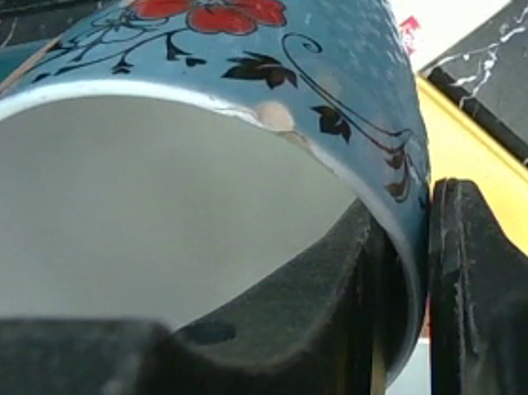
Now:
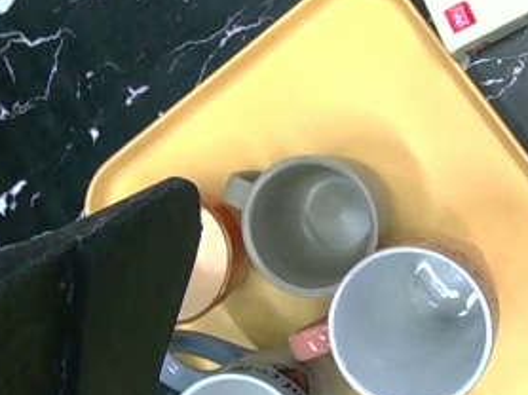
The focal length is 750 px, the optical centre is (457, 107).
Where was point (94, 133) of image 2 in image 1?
hidden
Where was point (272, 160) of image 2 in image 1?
hidden
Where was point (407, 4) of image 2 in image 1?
hidden
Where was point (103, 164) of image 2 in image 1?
hidden
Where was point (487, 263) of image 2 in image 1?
hidden
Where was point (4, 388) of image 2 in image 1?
on the gripper
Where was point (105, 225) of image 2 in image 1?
on the gripper
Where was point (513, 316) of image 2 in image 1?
out of view
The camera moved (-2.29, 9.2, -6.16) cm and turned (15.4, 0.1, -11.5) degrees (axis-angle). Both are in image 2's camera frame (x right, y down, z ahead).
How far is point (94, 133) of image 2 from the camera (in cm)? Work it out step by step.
Match in image 1: hidden, so can't triangulate
Estimated depth ~ 42.5 cm
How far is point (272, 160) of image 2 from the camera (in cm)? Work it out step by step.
Match in image 1: hidden, so can't triangulate
Estimated depth ~ 40.5 cm
